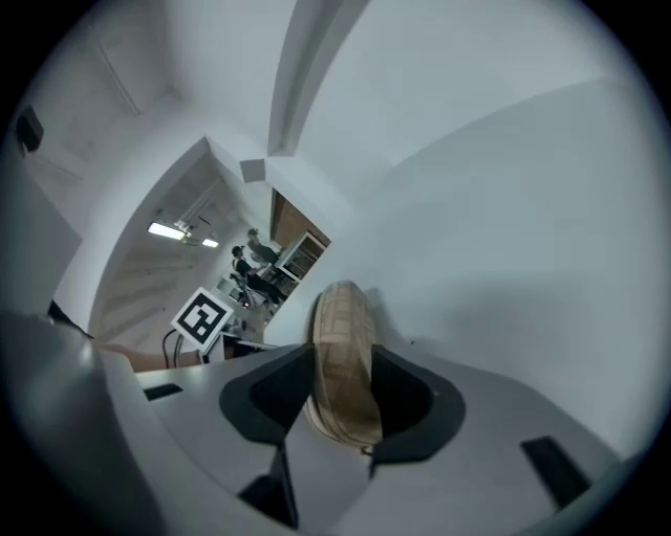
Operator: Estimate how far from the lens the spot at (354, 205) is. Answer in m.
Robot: The depth is 1.295 m.
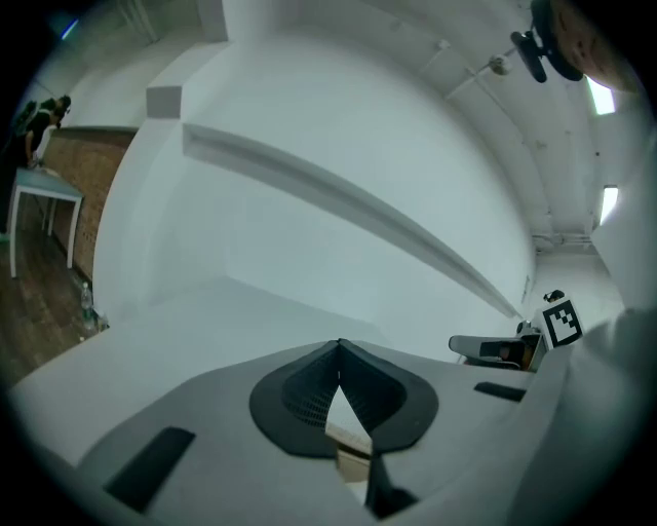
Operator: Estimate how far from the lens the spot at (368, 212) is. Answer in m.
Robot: The depth is 1.006 m.
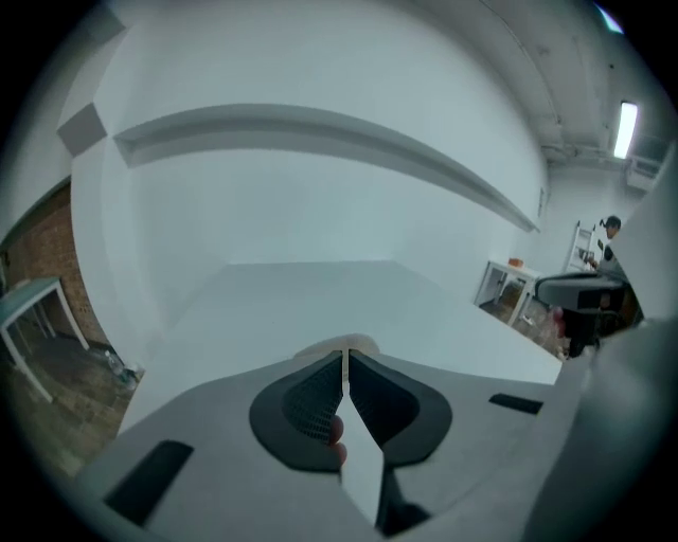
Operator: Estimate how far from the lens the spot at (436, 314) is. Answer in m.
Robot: The depth is 0.488 m.
